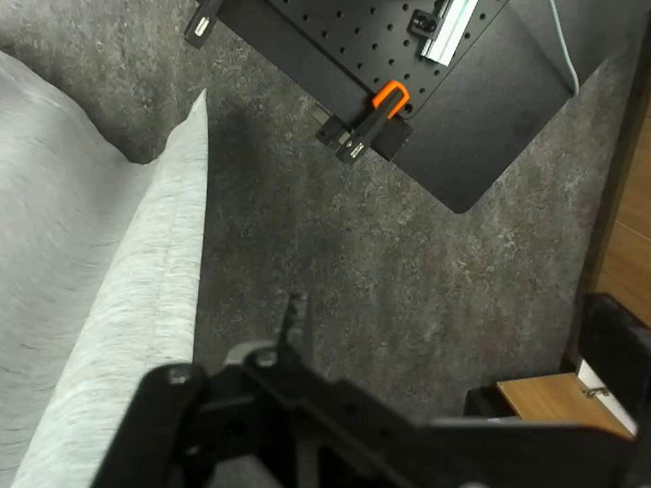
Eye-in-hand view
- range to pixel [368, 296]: 1.64m
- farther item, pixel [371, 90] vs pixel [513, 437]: pixel [371, 90]
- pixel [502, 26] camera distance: 0.56m
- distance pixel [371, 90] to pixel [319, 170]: 0.90m
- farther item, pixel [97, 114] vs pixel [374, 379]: pixel [374, 379]
